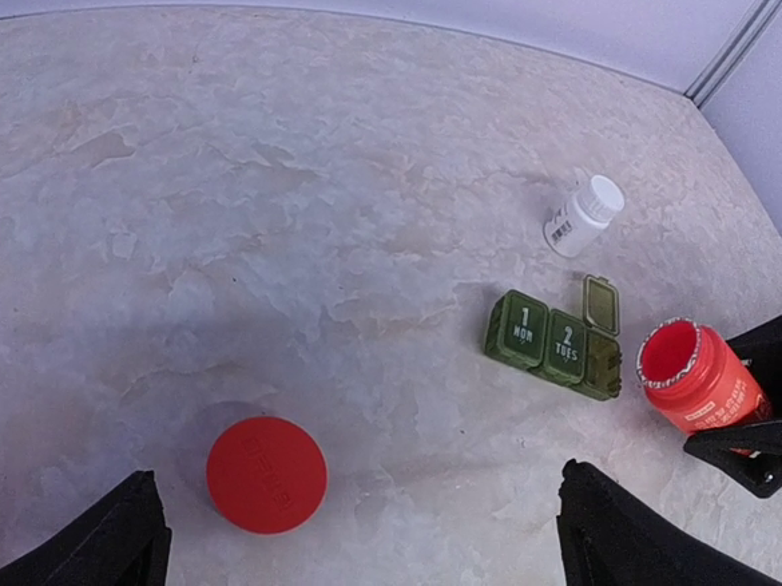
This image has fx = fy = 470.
Which would survive longer if the image were gradually cropped from the right: the round red cap at (266,471) or the red-orange bottle at (697,381)?
The round red cap

A crop window starts centred on the image; to bring it closer to the small white bottle at (592,205), should it slide right or left?
Right

If every pixel's x is replaced by image width minus x, does the round red cap at (266,471) then sit to the left or right of the red-orange bottle at (697,381)?
Right

The small white bottle at (592,205) never gets reached by a sideways scan starting at the image centre if the scan goes which way, right or left?
Left

In the OpenGL convention, where the camera looks down the negative z axis, which object has the more negative z value, the red-orange bottle at (697,381) or the small white bottle at (592,205)?
The small white bottle

